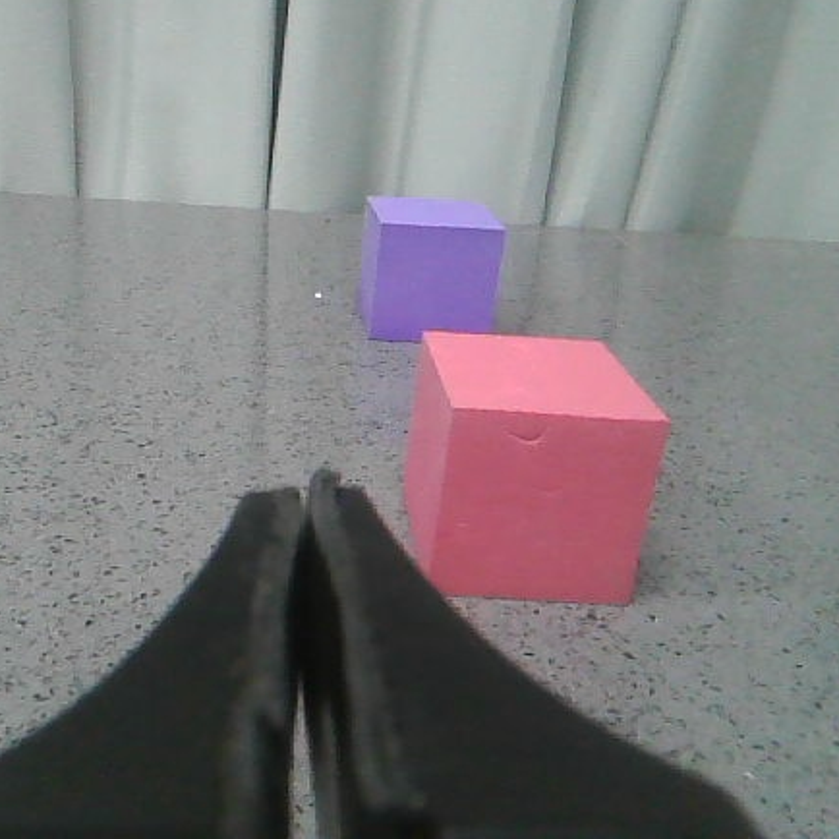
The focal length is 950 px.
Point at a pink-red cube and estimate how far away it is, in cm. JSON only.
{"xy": [538, 437], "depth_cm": 26.2}
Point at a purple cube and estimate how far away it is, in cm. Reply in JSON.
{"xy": [430, 263], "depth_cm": 46.0}
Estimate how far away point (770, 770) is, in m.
0.226
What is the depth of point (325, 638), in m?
0.096
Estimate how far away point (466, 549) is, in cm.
27.6
